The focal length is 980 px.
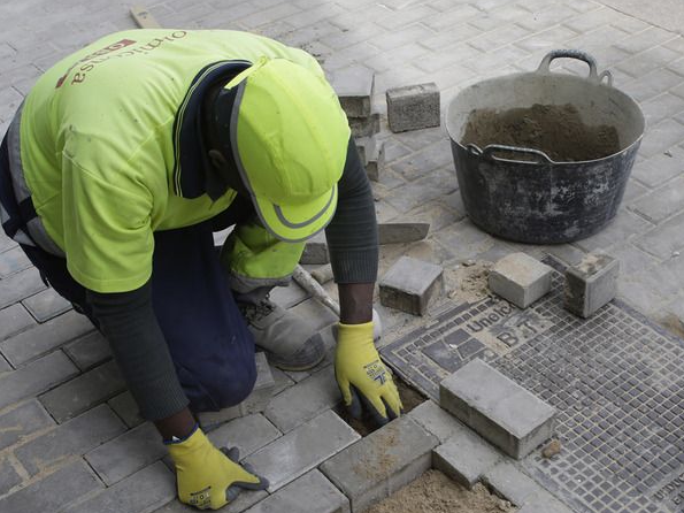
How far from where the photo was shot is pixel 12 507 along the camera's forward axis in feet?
11.4

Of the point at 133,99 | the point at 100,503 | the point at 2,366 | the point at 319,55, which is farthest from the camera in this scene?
the point at 319,55

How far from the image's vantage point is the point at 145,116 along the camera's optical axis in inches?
115

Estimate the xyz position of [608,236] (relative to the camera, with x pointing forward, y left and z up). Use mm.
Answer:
(4482, -1237, 93)

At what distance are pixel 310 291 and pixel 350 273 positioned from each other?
0.65m

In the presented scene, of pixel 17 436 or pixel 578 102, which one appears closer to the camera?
pixel 17 436

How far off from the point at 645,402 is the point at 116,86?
86.6 inches

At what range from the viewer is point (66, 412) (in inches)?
151

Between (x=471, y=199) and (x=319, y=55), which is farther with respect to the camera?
(x=319, y=55)

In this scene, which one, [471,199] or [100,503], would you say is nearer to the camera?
[100,503]

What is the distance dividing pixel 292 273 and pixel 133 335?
1.13 meters

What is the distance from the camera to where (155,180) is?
295cm

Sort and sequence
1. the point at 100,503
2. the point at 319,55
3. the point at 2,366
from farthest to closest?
the point at 319,55 > the point at 2,366 > the point at 100,503

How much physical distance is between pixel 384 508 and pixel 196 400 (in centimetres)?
79

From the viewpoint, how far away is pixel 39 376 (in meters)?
4.00

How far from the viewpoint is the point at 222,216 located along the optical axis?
362 cm

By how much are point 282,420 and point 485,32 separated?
135 inches

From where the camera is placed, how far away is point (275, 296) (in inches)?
168

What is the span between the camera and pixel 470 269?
14.3 ft

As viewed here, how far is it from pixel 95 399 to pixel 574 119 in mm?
2520

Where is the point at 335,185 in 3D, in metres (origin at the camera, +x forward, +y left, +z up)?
(2.91, 0.02, 0.21)

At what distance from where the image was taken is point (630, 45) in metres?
5.97

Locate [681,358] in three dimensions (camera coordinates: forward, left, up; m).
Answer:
(3.81, -1.35, -0.40)
